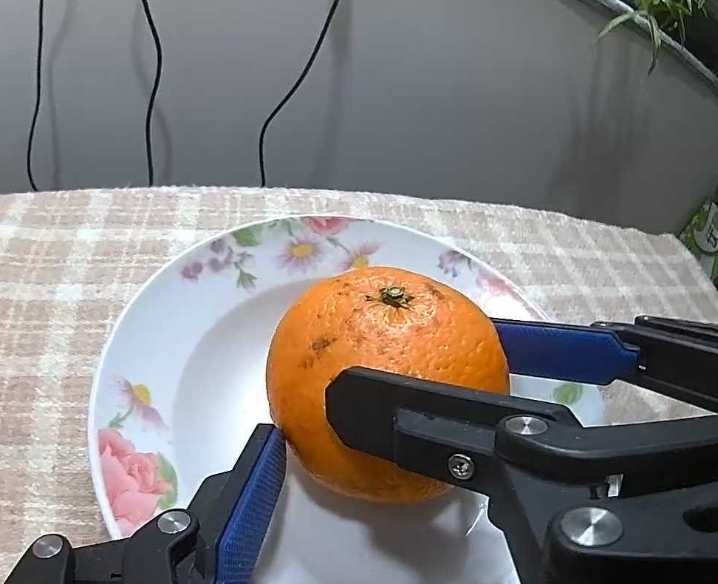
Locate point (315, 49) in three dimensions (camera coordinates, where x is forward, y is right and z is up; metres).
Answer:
(0.335, -0.038, 0.200)

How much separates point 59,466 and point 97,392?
0.042 m

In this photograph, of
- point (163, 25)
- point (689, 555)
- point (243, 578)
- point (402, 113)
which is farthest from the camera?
point (402, 113)

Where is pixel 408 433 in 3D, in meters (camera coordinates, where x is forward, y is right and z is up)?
(0.077, 0.009, -0.025)

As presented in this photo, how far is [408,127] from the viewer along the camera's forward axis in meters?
0.451

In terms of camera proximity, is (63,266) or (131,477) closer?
(131,477)

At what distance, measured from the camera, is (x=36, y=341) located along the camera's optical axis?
14.9 cm

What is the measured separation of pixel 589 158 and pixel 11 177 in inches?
27.09

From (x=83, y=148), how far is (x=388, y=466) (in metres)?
0.422

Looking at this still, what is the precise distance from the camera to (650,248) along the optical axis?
35.7 cm

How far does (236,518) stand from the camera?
79 mm

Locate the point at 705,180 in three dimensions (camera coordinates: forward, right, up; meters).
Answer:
(0.610, 0.602, 0.208)

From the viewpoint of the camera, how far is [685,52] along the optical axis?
1.359ft

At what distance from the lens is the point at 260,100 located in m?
0.391

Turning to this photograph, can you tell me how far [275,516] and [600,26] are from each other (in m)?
0.534

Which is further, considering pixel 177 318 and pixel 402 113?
pixel 402 113

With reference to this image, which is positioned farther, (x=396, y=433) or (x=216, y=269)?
(x=216, y=269)

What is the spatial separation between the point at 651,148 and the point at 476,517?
625mm

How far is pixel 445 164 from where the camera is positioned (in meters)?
0.497

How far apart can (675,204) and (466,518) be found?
0.759 m

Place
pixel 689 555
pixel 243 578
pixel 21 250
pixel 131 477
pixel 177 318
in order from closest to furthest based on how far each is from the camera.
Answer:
pixel 689 555 → pixel 243 578 → pixel 131 477 → pixel 177 318 → pixel 21 250

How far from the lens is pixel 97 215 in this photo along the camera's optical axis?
20.6 centimetres

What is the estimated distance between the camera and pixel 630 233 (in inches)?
14.28
